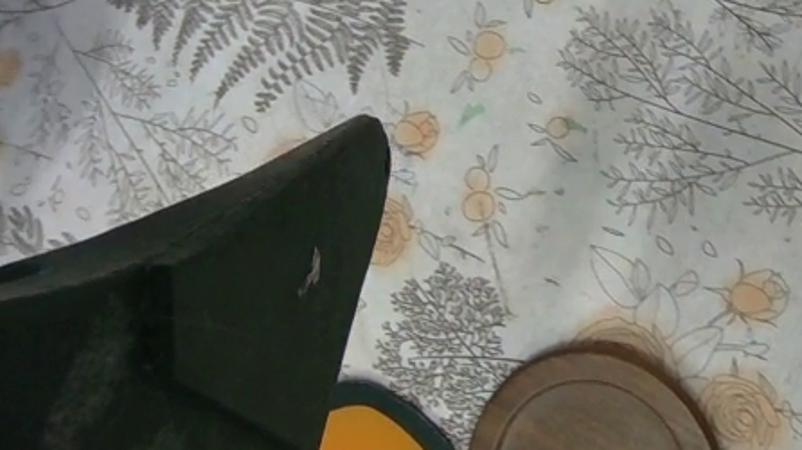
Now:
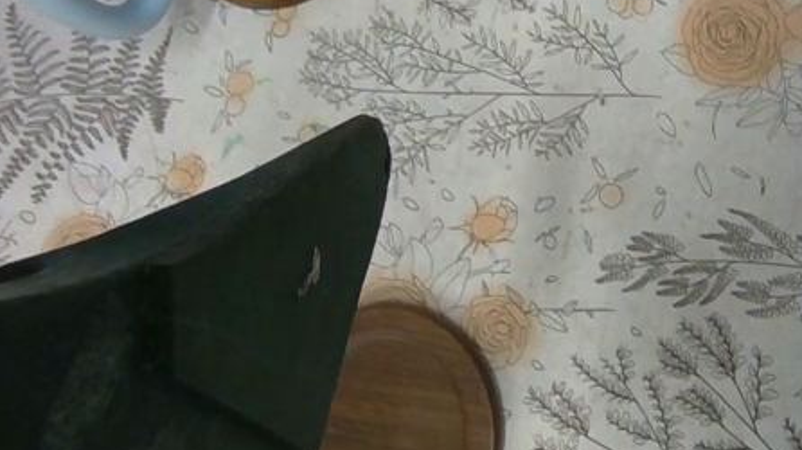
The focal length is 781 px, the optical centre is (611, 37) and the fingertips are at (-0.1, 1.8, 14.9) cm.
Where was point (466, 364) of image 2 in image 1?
[699, 443]
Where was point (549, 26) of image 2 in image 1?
out of view
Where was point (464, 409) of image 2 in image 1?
out of view
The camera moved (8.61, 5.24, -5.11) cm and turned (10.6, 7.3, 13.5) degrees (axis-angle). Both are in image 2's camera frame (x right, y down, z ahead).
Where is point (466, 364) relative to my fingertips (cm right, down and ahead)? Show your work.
In image 1: (699, 443)
Lens distortion: small
Without the rotation = (699, 443) rotated by (-10.6, -7.3, -13.5) degrees = (725, 614)
Parallax in x = 725 - 466 = 259 px
Pixels from centre = 725 - 611 = 114 px
Depth = (focal length · move right - pixels from centre · move ahead) / parallax = (781 · 8.61 - 114 · (-5.11)) / 259 = (6724.41 - (-582.54)) / 259 = 7306.95 / 259 = 28.2 cm
Right of the camera = (x - centre x) · depth / focal length = (466 - 611) · 28.2 / 781 = -5.2 cm
Down from the camera = (y - centre y) · depth / focal length = (364 - 37) · 28.2 / 781 = 11.8 cm
From the fingertips = (right, down, depth) - fingertips = (-5.2, 11.8, 28.2) - (-0.1, 1.8, 14.9) = (-5.1, 10.0, 13.3) cm
Would the fingertips close on that exact spot? no
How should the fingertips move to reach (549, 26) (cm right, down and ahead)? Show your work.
In image 1: out of view, so can't triangulate
Depth by eye ≈ 31.8 cm
Right of the camera = (x - centre x) · depth / focal length = (549 - 611) · 31.8 / 781 = -2.5 cm
Down from the camera = (y - centre y) · depth / focal length = (26 - 37) · 31.8 / 781 = -0.4 cm
From the fingertips = (right, down, depth) - fingertips = (-2.5, -0.4, 31.8) - (-0.1, 1.8, 14.9) = (-2.4, -2.2, 16.9) cm
Would the fingertips close on that exact spot? no
